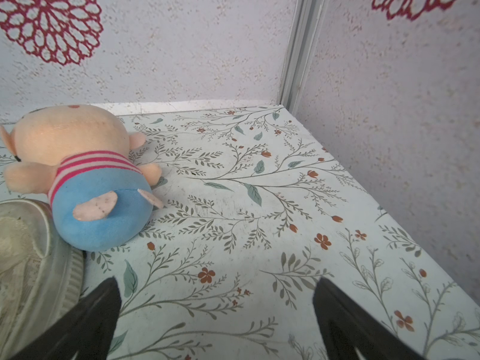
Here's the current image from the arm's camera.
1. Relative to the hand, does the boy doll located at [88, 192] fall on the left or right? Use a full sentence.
In the photo, the boy doll located at [88, 192] is found to the left of the gripper.
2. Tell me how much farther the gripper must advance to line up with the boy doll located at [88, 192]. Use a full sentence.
Only counting the approach direction, the boy doll located at [88, 192] is forward of the fingertip plane by 2.9 inches.
